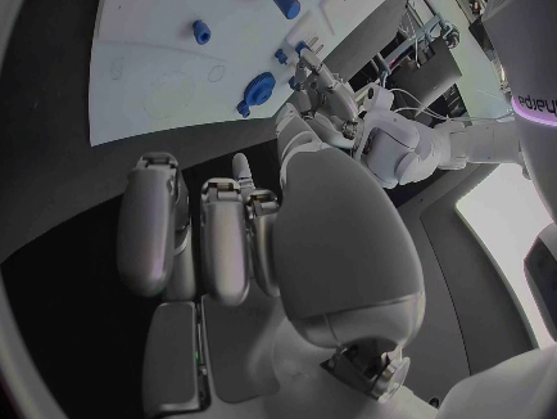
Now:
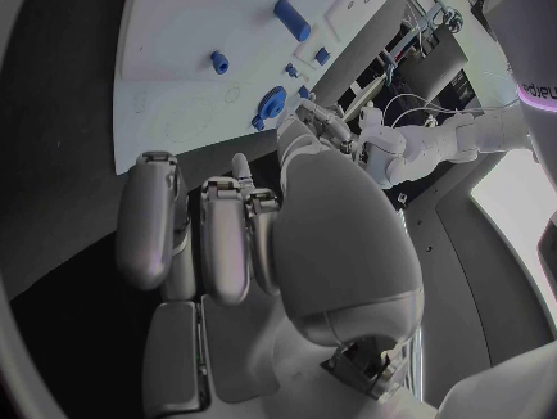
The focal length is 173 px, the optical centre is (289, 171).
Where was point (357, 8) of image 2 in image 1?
[354, 1]
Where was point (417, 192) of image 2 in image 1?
[403, 199]
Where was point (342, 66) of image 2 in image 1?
[334, 62]
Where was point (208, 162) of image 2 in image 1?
[189, 144]
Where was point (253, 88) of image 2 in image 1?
[239, 69]
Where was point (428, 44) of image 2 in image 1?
[423, 55]
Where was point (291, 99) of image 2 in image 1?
[280, 88]
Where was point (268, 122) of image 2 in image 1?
[254, 110]
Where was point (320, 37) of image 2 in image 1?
[313, 26]
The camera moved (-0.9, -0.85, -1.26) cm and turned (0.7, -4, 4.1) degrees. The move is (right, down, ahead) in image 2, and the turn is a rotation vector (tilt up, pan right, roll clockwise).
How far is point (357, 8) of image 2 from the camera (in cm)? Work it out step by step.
In image 1: (354, 1)
Lens distortion: too large to triangulate
Depth by eye ≈ 22.6 cm
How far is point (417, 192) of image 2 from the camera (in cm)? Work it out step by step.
In image 1: (403, 199)
Lens distortion: too large to triangulate
Depth by eye ≈ 223.9 cm
